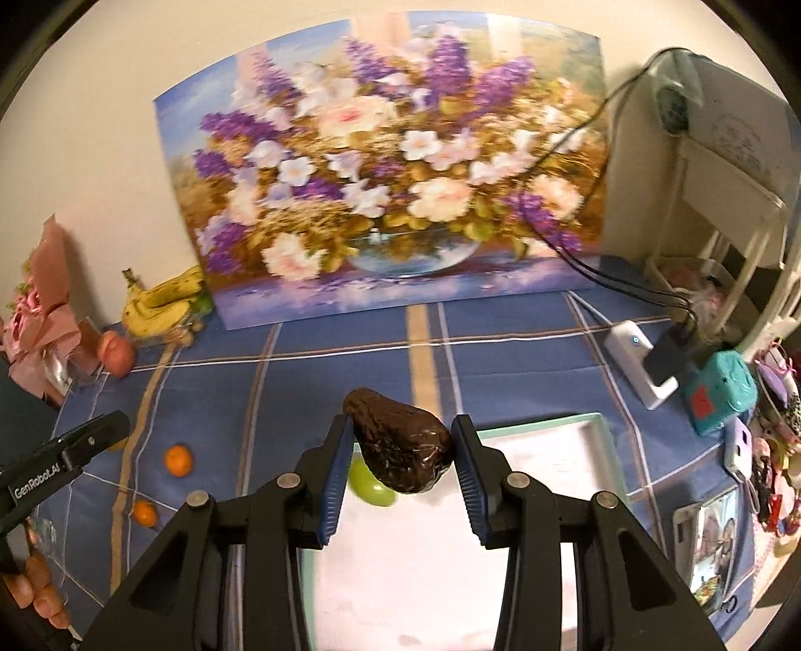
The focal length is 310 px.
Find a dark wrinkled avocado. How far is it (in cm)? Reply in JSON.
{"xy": [401, 446], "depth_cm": 10.6}
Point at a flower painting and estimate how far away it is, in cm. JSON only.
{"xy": [381, 166], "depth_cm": 31.3}
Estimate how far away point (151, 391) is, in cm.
38.0
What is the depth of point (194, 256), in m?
0.443
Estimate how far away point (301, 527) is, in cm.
6.1
